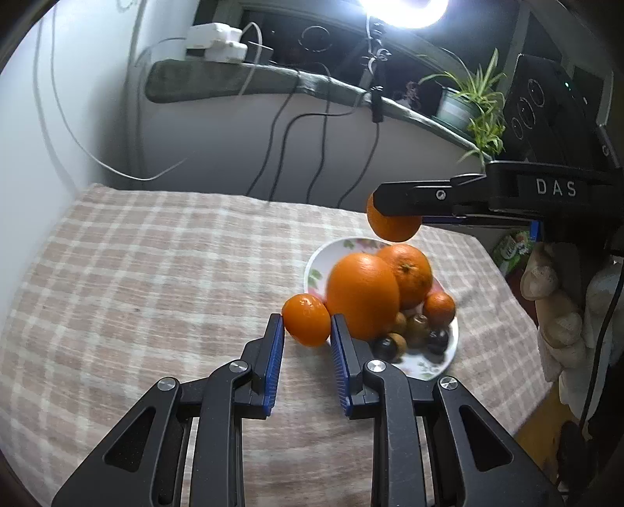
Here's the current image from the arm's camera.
Along the viewing direction, how far away is the small smooth tangerine seen at (306, 320)?

112 millimetres

Find the distance between the flowered bowl seen at (316, 265) and the camera.

234 millimetres

How far from the camera would you say the potted plant seen at (468, 105) is?

398 millimetres

So how far away from us is point (308, 337) in this picture?

112 millimetres

Which of point (280, 438) or the dark sill seen at (234, 80) is the shorter distance from the camera?

point (280, 438)

